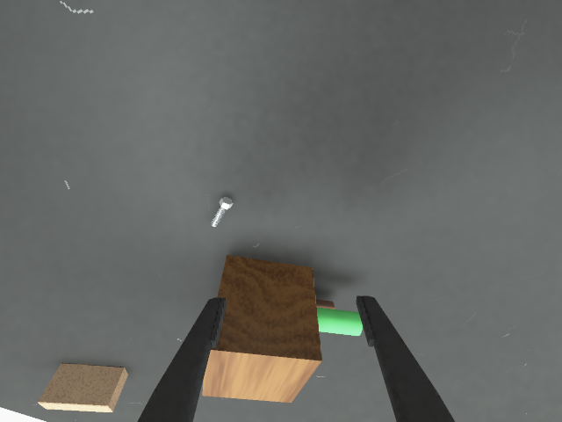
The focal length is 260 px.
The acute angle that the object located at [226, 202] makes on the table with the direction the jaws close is 58 degrees.
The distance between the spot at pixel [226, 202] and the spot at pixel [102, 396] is 28.9 cm.
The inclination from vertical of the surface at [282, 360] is 88 degrees.
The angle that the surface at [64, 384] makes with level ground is 90 degrees.
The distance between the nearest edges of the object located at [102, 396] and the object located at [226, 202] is 26.3 cm.
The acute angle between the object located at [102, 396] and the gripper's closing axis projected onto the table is 11 degrees.
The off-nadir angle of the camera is 39 degrees.
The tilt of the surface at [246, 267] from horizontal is 90 degrees.
